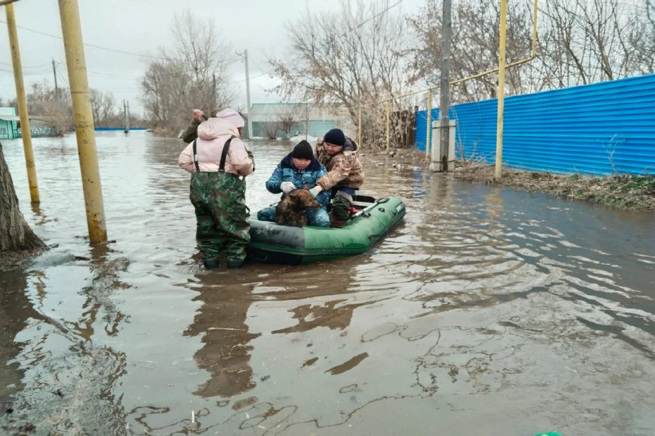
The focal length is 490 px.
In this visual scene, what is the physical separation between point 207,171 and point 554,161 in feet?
26.6

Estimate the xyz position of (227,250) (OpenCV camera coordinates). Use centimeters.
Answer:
(-96, 31, 465)

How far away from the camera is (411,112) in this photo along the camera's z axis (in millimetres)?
19734

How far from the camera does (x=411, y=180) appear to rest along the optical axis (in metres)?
11.7

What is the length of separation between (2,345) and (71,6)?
3.52m

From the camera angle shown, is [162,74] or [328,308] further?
[162,74]

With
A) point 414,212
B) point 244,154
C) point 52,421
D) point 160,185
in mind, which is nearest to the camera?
point 52,421

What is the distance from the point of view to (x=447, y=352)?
2887 millimetres

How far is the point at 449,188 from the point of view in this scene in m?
10.0

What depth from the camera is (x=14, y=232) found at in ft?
15.8

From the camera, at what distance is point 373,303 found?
3.69 metres

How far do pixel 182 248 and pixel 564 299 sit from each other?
3795mm

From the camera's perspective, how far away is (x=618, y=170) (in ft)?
27.1

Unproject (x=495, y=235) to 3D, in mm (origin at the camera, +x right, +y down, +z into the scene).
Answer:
(2006, 205, 5785)

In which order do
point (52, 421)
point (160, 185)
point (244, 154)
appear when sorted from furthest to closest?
1. point (160, 185)
2. point (244, 154)
3. point (52, 421)

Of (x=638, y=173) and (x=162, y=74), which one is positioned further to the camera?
(x=162, y=74)

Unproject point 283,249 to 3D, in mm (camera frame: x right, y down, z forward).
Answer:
(-426, 300, 4648)

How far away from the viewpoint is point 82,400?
2.38m

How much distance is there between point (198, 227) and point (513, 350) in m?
3.01

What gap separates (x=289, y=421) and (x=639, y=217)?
615 centimetres

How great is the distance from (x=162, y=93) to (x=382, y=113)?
5431 centimetres

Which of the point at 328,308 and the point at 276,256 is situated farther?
the point at 276,256

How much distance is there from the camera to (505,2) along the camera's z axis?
992 centimetres
